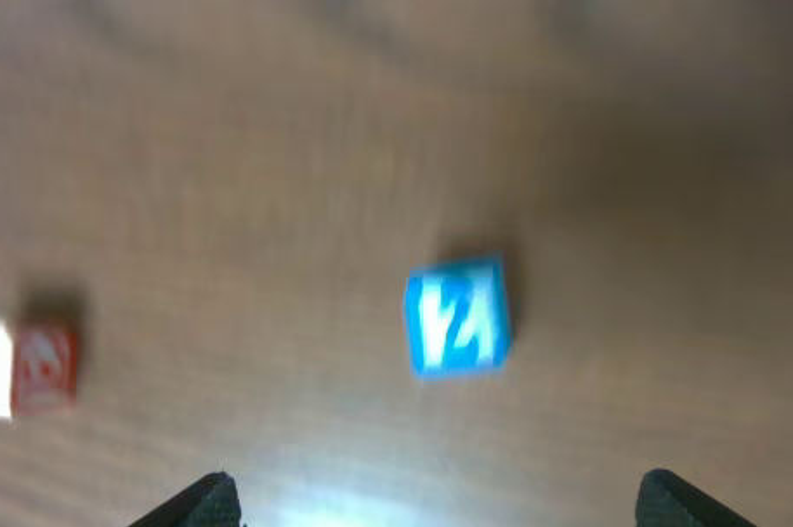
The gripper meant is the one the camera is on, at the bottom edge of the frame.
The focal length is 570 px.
### how to center the jaws on the block at 455,300? left or right, up or down, how much
Tell me briefly.
That's 0.7cm to the right and 0.2cm up.

### how far do the fingers have to go forward to get to the block at 455,300
Tell me briefly.
8.6cm forward.

